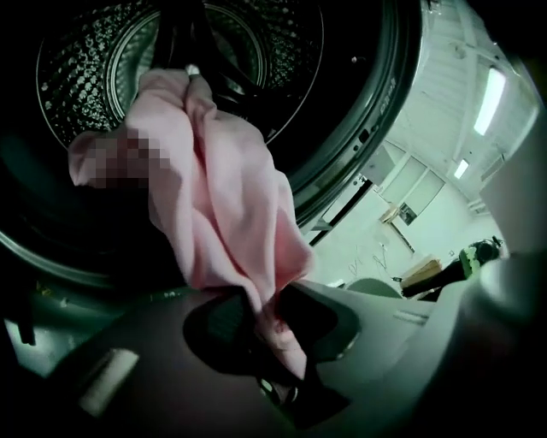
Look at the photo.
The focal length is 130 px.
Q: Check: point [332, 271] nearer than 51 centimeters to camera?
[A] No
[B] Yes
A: [A] No
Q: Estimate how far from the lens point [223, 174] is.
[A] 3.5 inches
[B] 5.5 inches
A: [A] 3.5 inches
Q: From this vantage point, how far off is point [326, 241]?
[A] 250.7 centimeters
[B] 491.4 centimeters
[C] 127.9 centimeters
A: [C] 127.9 centimeters
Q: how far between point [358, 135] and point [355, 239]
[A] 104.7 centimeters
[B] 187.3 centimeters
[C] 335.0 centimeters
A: [B] 187.3 centimeters
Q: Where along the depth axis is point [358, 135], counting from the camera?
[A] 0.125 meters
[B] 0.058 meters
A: [A] 0.125 meters
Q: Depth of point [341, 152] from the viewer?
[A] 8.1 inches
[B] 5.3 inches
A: [B] 5.3 inches
